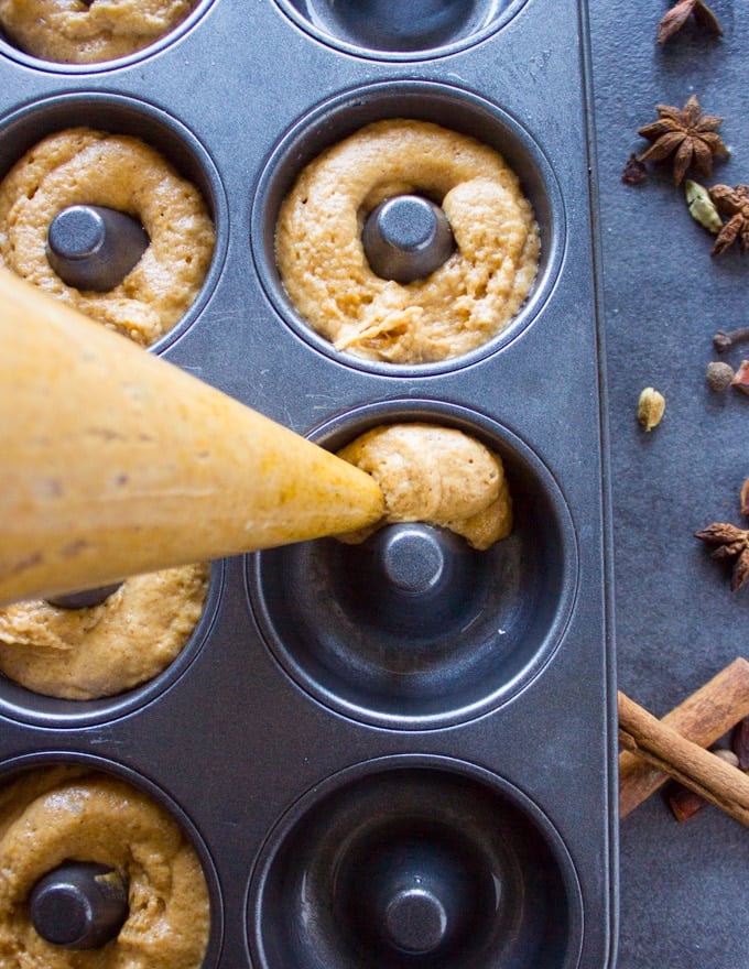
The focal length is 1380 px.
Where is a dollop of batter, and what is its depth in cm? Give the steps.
Pixel: (425, 301)
Edges: (275, 241), (538, 246)
Size in pixels = sqrt((538 - 275)^2 + (246 - 241)^2) = 263 px
Real size: about 6.7 cm
Depth = focal length * real size / size in pixels = 1380 * 6.7 / 263 = 35.2 cm
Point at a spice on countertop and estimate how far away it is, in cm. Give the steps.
Pixel: (684, 139)
Edges: (640, 128), (729, 153)
Size in pixels = sqrt((729 - 640)^2 + (153 - 128)^2) = 92 px
Real size: about 2.7 cm
Depth = focal length * real size / size in pixels = 1380 * 2.7 / 92 = 40.5 cm
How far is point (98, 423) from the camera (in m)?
0.216
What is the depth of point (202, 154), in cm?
35.3
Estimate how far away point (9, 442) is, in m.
0.207
